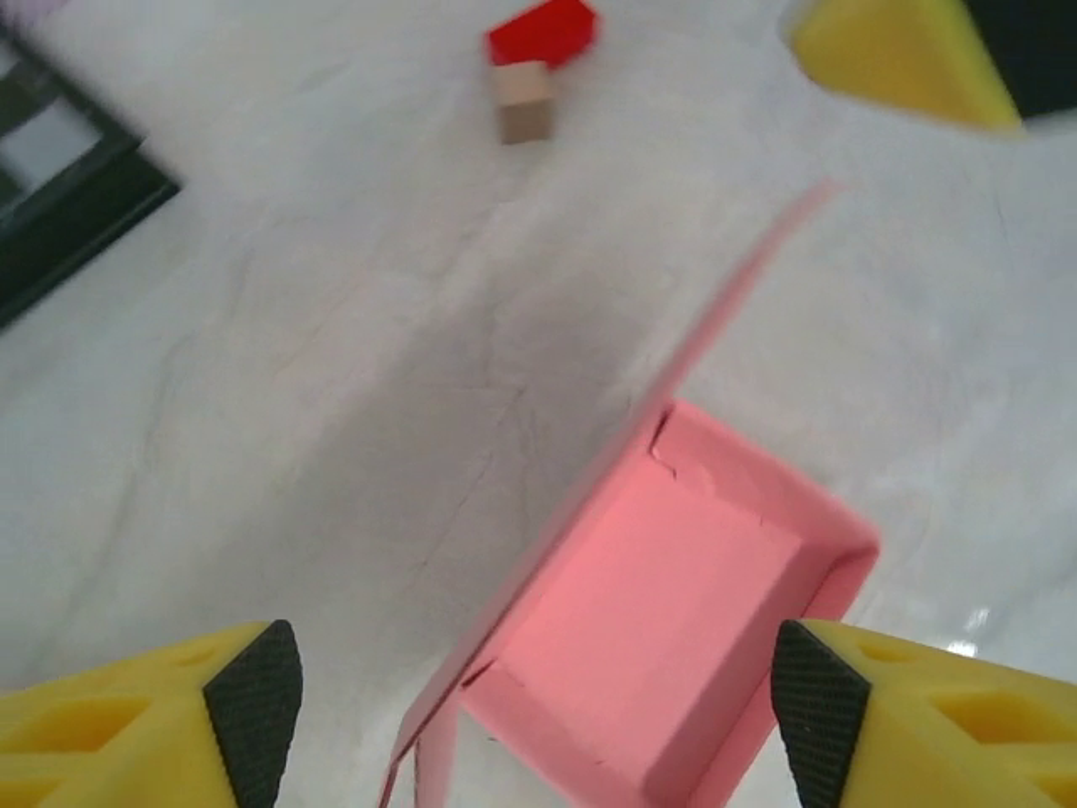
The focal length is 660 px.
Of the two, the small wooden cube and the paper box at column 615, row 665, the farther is the small wooden cube.
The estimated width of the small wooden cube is 3.1cm.
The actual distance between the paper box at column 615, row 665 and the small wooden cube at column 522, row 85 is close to 30.6cm.
